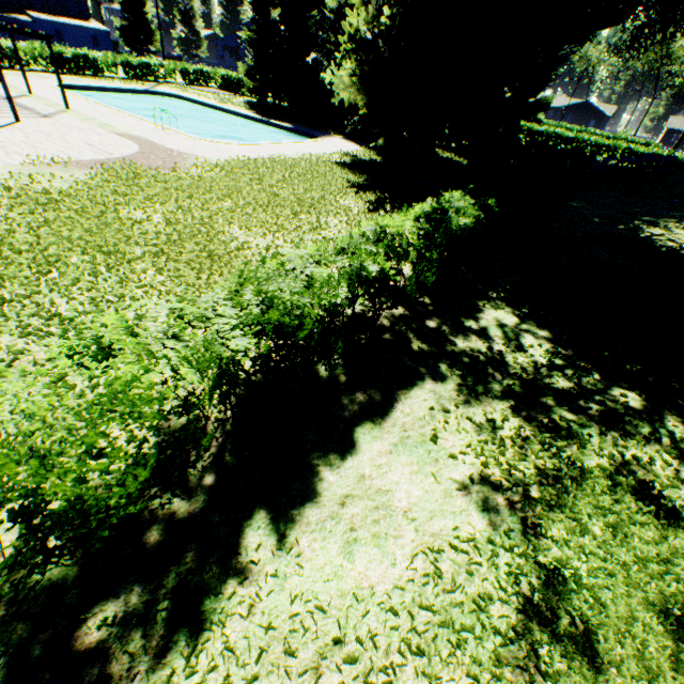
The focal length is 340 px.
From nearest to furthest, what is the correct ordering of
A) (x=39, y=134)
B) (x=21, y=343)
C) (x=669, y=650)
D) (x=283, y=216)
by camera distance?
(x=669, y=650), (x=21, y=343), (x=283, y=216), (x=39, y=134)

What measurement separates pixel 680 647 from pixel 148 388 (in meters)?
4.89

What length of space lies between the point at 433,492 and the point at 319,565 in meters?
1.55

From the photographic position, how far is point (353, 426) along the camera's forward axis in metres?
4.75

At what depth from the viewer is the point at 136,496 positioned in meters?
2.93

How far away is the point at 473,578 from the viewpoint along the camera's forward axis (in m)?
3.29

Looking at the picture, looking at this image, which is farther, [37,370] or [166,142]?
[166,142]

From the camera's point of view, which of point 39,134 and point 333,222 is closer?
point 333,222

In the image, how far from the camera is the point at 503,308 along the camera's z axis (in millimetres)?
8102

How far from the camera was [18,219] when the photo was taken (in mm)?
8281

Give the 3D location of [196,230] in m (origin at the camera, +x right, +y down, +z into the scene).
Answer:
(-3.91, -2.99, 9.16)

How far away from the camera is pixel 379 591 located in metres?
3.16

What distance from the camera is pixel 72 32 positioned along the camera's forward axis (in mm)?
52469

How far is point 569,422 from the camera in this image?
4859mm

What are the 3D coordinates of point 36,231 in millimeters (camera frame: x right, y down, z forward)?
(-7009, -2541, 7855)

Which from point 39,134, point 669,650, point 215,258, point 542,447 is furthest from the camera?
point 39,134

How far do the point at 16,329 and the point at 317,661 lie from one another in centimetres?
620

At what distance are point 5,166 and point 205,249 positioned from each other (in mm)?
8547

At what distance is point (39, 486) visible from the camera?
7.66 ft

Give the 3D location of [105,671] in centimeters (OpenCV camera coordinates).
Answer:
(-179, 249, 259)

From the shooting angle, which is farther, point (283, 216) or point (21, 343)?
point (283, 216)

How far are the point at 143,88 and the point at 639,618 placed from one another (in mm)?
43944

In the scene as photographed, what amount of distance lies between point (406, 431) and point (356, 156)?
787 inches
